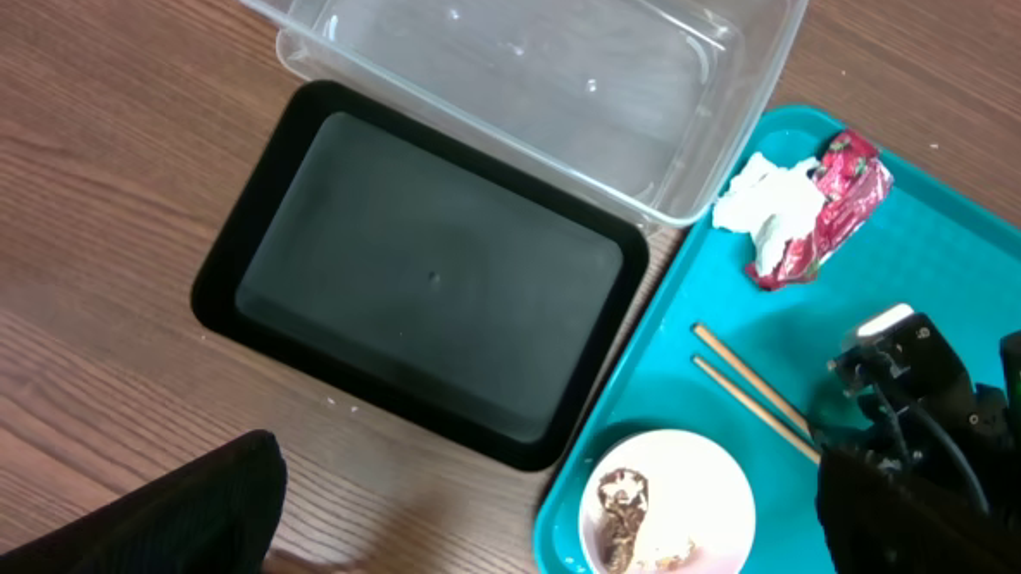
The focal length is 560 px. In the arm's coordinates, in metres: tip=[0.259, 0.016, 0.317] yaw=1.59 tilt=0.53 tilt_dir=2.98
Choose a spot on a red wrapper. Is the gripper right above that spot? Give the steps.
Red wrapper: pixel (852, 178)
Where the gripper would land: (504, 340)
Offset right in the picture ≈ 0.259 m
Offset up in the picture ≈ 0.125 m
Picture right, in the arm's axes = (cos(yaw), sin(yaw)) = (cos(1.59), sin(1.59)) = (-0.019, 1.000)
Picture up, in the arm's axes = (-sin(yaw), cos(yaw)) = (-1.000, -0.019)
Move = offset right · picture right + offset up · picture up = 0.259 · (-0.019, 1.000) + 0.125 · (-1.000, -0.019) = (-0.130, 0.257) m
New position = tip + move = (0.259, 0.016) + (-0.130, 0.257) = (0.129, 0.273) m
Distance to move = √((-0.130)² + 0.257²) = 0.288 m
Lined up (within 0.02 m)? 0.288 ≥ 0.02, so no
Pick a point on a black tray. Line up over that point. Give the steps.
Black tray: pixel (419, 274)
Where the gripper would land: (504, 340)
Offset right in the picture ≈ -0.063 m
Offset up in the picture ≈ 0.048 m
Picture right, in the arm's axes = (cos(yaw), sin(yaw)) = (cos(1.59), sin(1.59)) = (-0.019, 1.000)
Picture up, in the arm's axes = (-sin(yaw), cos(yaw)) = (-1.000, -0.019)
Move = offset right · picture right + offset up · picture up = -0.063 · (-0.019, 1.000) + 0.048 · (-1.000, -0.019) = (-0.047, -0.064) m
New position = tip + move = (0.259, 0.016) + (-0.047, -0.064) = (0.212, -0.048) m
Distance to move = √((-0.047)² + (-0.064)²) = 0.079 m
Lined up to begin with (within 0.02 m)? 0.079 ≥ 0.02, so no
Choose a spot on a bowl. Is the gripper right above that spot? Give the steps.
Bowl: pixel (699, 488)
Where the gripper would land: (504, 340)
Offset right in the picture ≈ 0.140 m
Offset up in the picture ≈ -0.103 m
Picture right, in the arm's axes = (cos(yaw), sin(yaw)) = (cos(1.59), sin(1.59)) = (-0.019, 1.000)
Picture up, in the arm's axes = (-sin(yaw), cos(yaw)) = (-1.000, -0.019)
Move = offset right · picture right + offset up · picture up = 0.140 · (-0.019, 1.000) + (-0.103) · (-1.000, -0.019) = (0.100, 0.142) m
New position = tip + move = (0.259, 0.016) + (0.100, 0.142) = (0.359, 0.158) m
Distance to move = √(0.100² + 0.142²) = 0.174 m
Lined up (within 0.02 m)? 0.174 ≥ 0.02, so no
